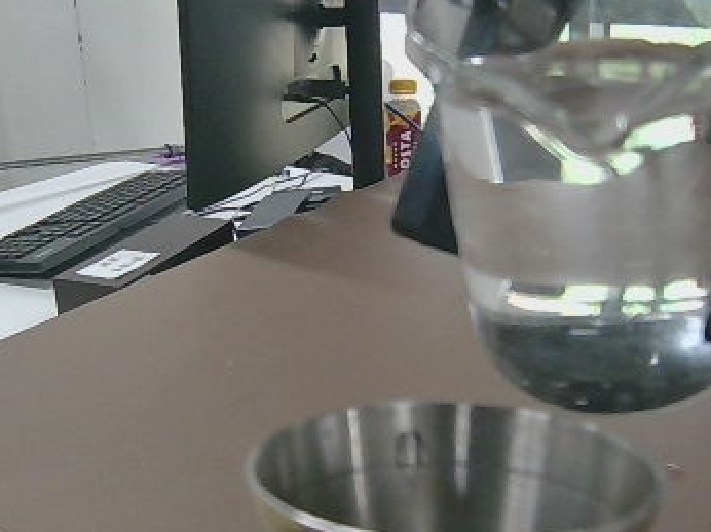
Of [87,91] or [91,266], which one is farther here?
[87,91]

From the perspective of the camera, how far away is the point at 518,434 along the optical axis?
0.806 ft

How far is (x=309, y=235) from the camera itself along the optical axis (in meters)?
0.953

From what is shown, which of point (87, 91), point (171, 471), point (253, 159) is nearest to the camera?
point (171, 471)

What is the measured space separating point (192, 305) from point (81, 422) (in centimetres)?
19.7

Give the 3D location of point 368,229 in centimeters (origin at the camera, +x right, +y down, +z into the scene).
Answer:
(1.3, -3.7, 96.3)

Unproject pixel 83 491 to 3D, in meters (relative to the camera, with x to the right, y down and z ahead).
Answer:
(-0.151, 0.126, 0.530)

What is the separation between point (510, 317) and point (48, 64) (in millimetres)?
2410

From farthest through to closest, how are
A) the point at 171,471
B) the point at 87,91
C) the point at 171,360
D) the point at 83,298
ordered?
the point at 87,91
the point at 83,298
the point at 171,360
the point at 171,471

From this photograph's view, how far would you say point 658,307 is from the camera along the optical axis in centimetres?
12.9

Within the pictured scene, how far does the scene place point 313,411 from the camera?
610 mm

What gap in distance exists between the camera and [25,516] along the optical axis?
50.8cm

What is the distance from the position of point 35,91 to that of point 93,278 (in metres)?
1.623

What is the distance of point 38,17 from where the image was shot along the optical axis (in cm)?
233.4

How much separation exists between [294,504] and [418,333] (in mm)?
515

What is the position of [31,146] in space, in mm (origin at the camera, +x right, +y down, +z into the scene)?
(-838, -308, 2480)

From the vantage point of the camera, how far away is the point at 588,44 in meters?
0.123

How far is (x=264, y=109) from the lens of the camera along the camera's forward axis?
102.6cm

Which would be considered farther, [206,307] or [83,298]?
[83,298]

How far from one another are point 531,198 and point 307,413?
0.496 m

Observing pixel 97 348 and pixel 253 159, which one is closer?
pixel 97 348

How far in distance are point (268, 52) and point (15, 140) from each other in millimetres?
1687

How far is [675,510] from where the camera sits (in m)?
0.500
